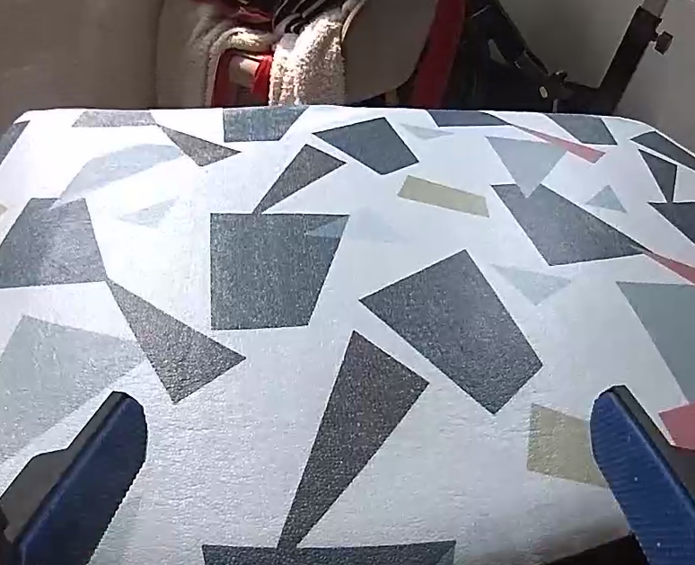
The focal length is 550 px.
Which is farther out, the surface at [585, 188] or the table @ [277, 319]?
The surface at [585, 188]
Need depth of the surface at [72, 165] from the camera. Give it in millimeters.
~514 millimeters
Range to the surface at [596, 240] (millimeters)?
~472 millimeters
